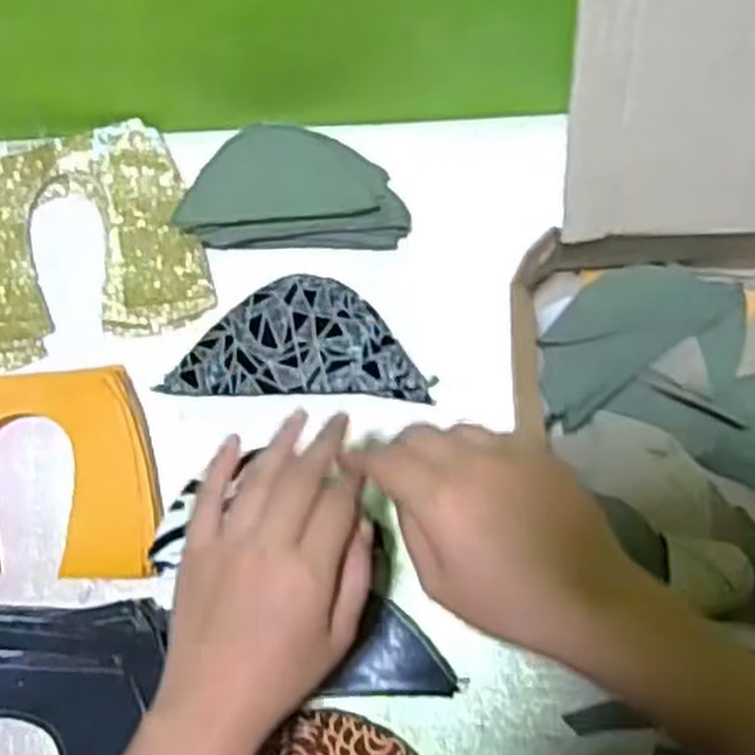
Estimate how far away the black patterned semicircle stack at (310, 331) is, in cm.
56.5
